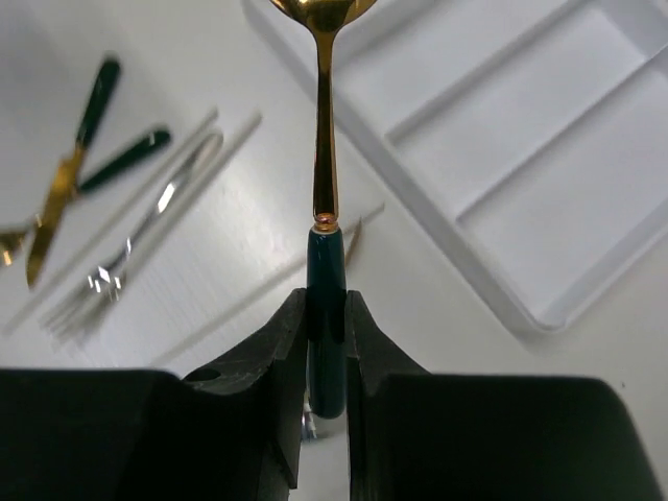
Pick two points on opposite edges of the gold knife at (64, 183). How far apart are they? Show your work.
Real size ~ 19.2 cm
Edge pixels: (27, 280), (113, 57)
Size in the image = sqrt((113 - 27)**2 + (280 - 57)**2) = 239 px
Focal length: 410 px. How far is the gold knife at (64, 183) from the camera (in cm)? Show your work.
Distance = focal length * real size / size in the image = 410 * 19.2 / 239 = 32.9 cm
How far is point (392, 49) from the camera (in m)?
0.351
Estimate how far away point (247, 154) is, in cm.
33.4
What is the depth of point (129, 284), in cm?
31.0
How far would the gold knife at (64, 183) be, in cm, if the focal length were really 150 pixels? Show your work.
Distance = focal length * real size / size in the image = 150 * 19.2 / 239 = 12.1 cm
